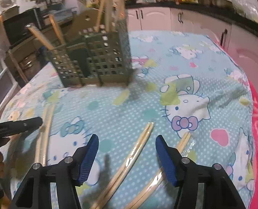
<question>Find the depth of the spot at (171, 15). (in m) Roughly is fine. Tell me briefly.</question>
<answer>From the viewpoint of this photo, the spot at (171, 15) is 1.13 m away.</answer>
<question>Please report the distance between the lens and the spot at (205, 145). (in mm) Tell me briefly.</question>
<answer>From where the picture was taken, the spot at (205, 145) is about 124 mm away.</answer>
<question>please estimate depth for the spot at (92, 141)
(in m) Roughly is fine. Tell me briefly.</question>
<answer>Relative to the camera, the spot at (92, 141) sits at a depth of 0.10 m.</answer>
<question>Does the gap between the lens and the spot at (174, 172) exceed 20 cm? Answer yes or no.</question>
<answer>No</answer>
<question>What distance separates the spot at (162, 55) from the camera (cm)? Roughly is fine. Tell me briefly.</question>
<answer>The camera is separated from the spot at (162, 55) by 30 cm.</answer>
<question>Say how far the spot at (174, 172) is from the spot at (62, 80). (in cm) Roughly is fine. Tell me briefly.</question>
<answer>Going straight from the spot at (174, 172) to the spot at (62, 80) covers 30 cm.</answer>
